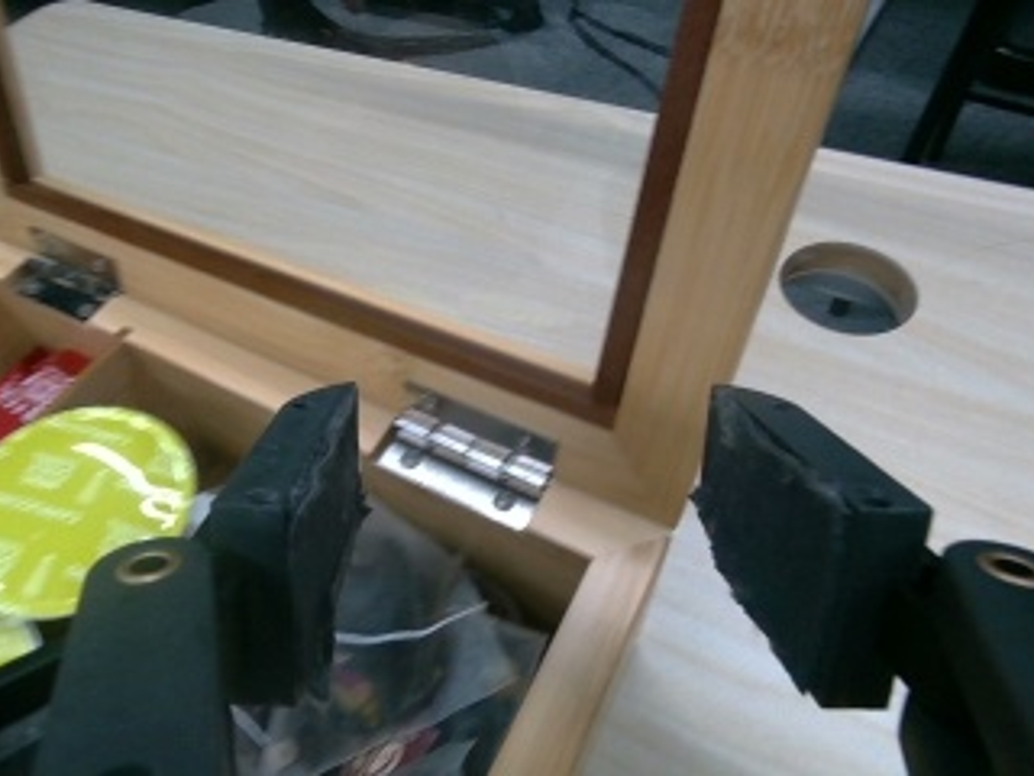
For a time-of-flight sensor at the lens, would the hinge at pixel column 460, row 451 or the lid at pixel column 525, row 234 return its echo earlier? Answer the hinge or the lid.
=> The hinge.
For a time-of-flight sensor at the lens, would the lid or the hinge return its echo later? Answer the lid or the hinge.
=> The lid.
